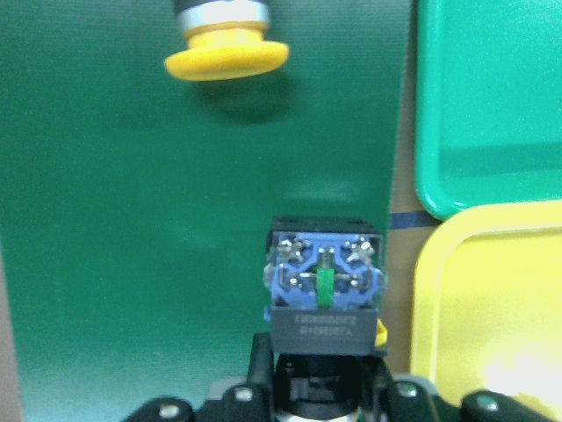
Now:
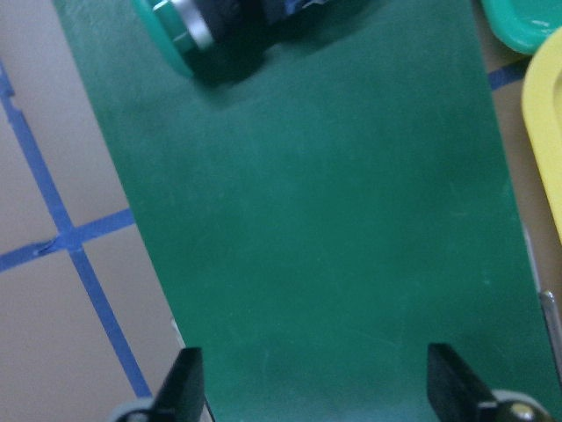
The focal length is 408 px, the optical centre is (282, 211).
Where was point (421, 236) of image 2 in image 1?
hidden
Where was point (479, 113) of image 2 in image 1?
hidden
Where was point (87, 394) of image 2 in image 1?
out of view
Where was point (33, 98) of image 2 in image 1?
out of view
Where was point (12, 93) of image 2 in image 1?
out of view
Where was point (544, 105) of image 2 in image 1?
[437, 270]
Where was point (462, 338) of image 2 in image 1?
out of view
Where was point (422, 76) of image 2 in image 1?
hidden
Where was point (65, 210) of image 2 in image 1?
out of view
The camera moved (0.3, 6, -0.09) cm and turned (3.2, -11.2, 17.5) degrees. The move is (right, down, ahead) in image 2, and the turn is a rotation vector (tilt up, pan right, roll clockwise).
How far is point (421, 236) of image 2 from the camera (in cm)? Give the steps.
In image 1: hidden, so can't triangulate
Depth ≈ 16.4 cm
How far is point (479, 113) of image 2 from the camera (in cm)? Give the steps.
In image 1: hidden, so can't triangulate
Depth ≈ 15.5 cm
